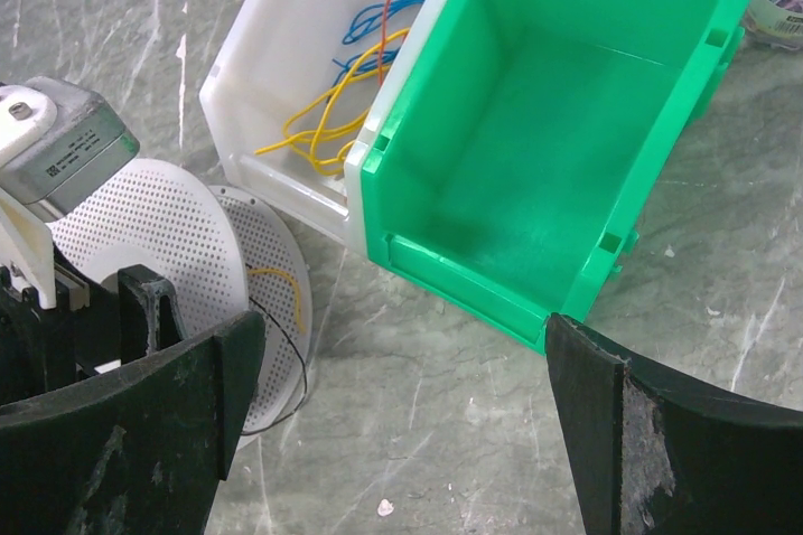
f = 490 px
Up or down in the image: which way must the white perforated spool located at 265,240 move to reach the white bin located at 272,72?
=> up
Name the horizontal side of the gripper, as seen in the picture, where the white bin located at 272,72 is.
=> left
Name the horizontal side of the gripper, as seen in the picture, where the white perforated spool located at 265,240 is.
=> left
